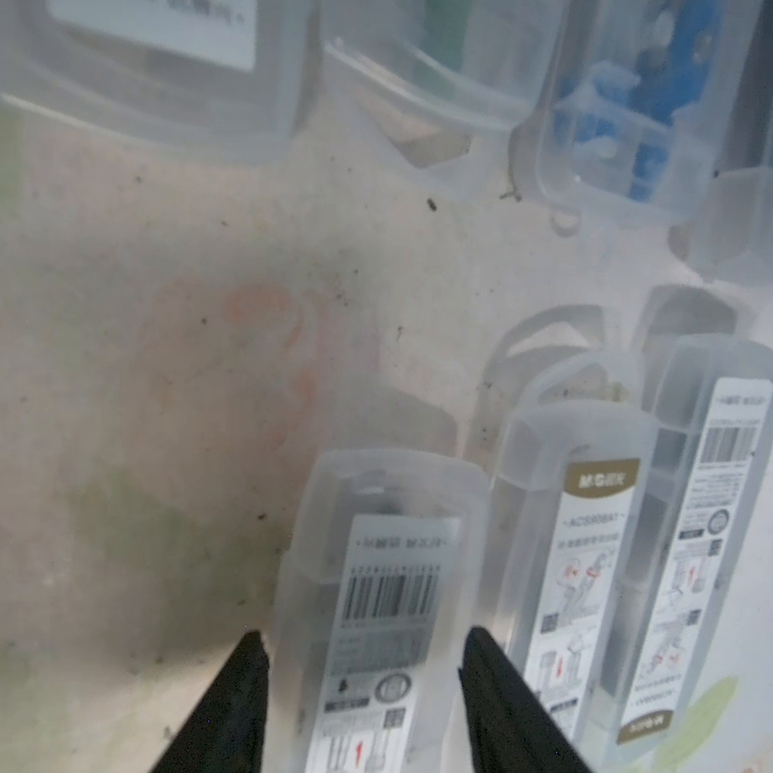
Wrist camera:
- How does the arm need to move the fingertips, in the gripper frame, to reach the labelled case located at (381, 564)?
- 0.2 inches right, 0.9 inches up, 0.0 inches back.
